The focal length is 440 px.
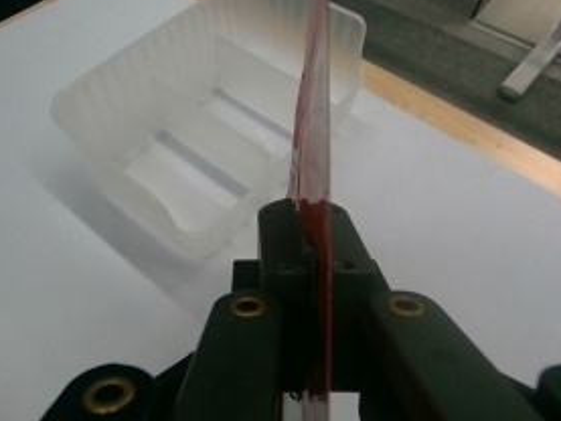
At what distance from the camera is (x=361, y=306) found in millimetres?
79

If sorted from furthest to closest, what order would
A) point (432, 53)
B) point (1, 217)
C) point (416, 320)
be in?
point (432, 53)
point (1, 217)
point (416, 320)

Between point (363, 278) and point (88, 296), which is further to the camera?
point (88, 296)

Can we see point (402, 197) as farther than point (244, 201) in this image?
Yes

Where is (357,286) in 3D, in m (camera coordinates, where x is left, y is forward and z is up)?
(-0.014, 0.079, -0.014)

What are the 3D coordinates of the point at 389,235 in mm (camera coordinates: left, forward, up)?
(-88, 361, -20)

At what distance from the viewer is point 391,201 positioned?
379 mm

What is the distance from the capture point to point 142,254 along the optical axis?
34.3 centimetres

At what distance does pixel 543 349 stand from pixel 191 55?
0.365m

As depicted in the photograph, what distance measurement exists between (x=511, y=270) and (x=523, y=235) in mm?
37

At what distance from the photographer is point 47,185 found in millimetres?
373

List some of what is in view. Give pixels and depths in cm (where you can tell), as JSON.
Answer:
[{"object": "tub", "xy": [219, 150], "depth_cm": 36.5}, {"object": "packet", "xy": [312, 132]}]

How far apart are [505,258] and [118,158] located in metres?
0.332

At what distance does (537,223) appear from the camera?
14.71 inches

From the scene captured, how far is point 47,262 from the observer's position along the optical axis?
1.100 ft

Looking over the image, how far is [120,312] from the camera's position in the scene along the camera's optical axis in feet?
1.041

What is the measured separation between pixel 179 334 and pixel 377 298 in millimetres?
261

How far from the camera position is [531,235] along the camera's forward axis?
367 mm
